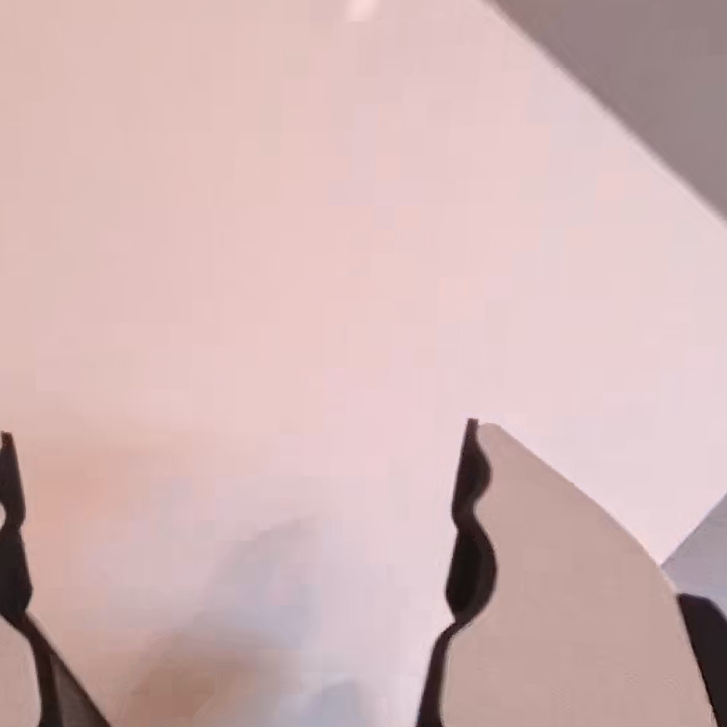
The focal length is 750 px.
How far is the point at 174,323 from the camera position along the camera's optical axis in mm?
190

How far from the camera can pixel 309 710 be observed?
15.5 centimetres

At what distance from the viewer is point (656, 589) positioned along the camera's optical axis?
0.303 feet

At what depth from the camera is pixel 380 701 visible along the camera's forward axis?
6.33 inches

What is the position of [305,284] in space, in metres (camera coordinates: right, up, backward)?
(-0.017, 0.020, -0.207)

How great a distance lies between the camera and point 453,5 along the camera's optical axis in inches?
10.87

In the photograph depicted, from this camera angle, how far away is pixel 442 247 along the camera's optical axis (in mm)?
227

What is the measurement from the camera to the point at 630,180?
0.261m

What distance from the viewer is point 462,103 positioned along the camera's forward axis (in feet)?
0.840

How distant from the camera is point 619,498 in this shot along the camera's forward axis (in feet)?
0.669
